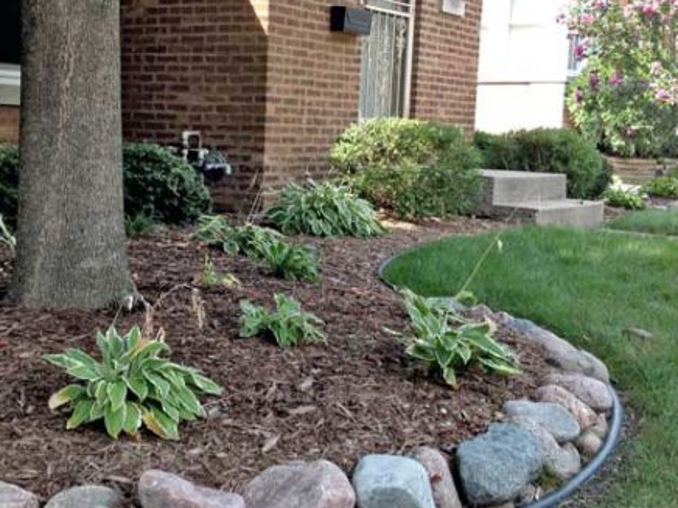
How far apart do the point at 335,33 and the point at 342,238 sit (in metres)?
2.75

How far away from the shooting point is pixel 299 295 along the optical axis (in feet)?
16.2

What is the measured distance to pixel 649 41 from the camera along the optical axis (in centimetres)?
1329

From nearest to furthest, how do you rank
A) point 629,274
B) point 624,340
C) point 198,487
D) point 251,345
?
point 198,487 → point 251,345 → point 624,340 → point 629,274

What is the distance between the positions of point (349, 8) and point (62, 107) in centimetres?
564

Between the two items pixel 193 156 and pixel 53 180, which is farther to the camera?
pixel 193 156

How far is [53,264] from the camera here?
4054mm

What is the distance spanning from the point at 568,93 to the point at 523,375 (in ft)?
48.5

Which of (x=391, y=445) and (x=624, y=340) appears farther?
(x=624, y=340)

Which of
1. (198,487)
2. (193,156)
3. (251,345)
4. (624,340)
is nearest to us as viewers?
(198,487)

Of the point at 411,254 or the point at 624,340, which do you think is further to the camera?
the point at 411,254

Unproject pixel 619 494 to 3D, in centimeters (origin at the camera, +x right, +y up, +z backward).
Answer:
(91, -79, -347)

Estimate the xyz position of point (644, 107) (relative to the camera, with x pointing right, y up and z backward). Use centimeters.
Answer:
(392, 188, -1375)

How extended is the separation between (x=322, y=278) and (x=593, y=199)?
7.42 metres

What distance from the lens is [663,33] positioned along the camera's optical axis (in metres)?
13.2

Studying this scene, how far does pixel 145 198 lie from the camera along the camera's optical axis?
7.05 m

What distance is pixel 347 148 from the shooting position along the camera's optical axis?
30.2 ft

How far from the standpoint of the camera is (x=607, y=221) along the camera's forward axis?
10.6 m

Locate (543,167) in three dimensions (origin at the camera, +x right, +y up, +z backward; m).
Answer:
(2.25, 0.96, -11.70)

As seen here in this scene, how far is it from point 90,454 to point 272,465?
53 centimetres

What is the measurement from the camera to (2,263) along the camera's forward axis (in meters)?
5.16

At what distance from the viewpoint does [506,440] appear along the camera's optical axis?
3.45m

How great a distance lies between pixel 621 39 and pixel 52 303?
36.4ft
